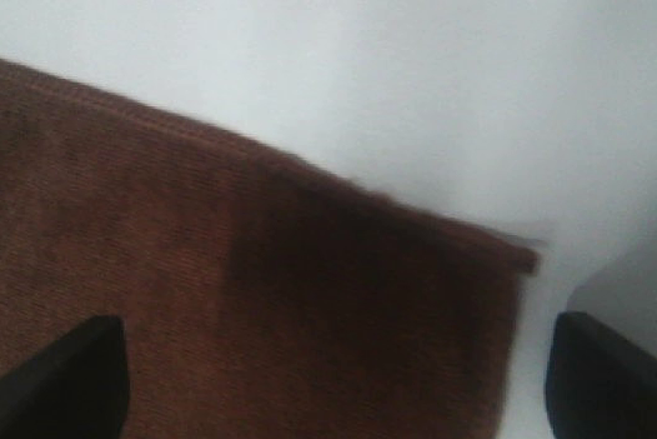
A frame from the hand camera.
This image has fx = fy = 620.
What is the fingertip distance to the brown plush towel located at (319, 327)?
0.012 m
